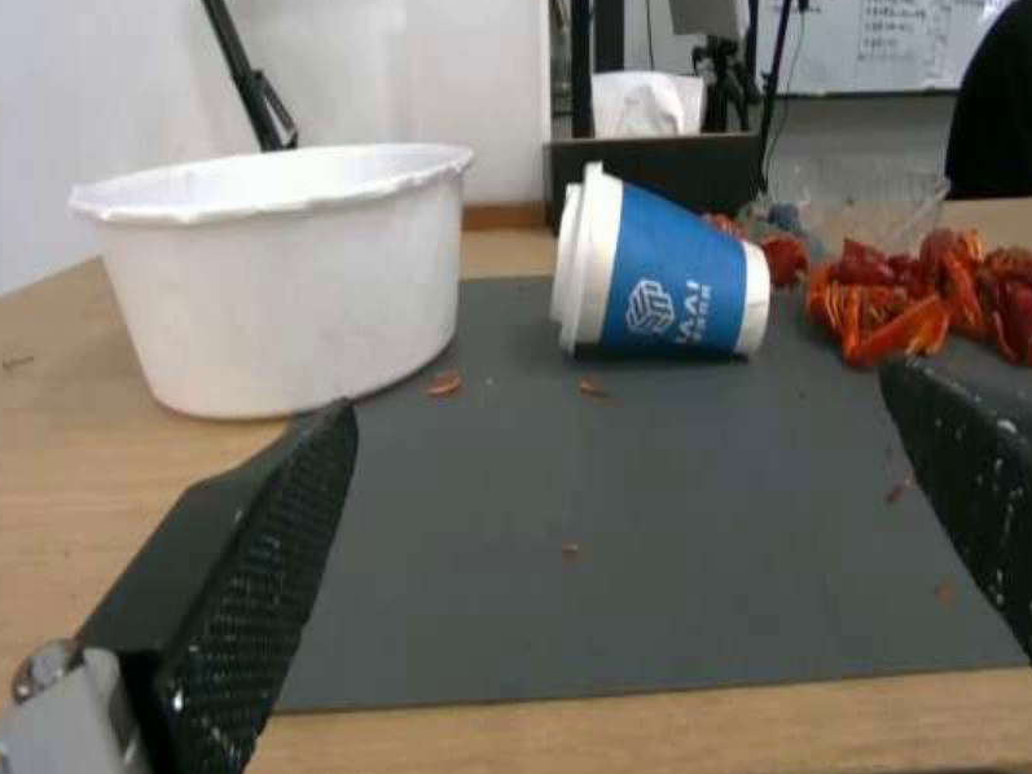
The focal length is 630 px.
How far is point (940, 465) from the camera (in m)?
0.102
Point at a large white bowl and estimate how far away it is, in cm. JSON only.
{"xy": [288, 281], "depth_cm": 31.3}
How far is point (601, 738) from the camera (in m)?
0.173
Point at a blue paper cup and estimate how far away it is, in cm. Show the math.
Pixel: (650, 278)
Endpoints: (558, 254), (769, 281)
Size in the image = sqrt((769 - 558)^2 + (281 - 254)^2) = 213 px
Real size ≈ 12.7 cm
Distance = focal length * real size / size in the image = 630 * 12.7 / 213 = 37.6 cm
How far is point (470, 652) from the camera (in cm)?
20.0
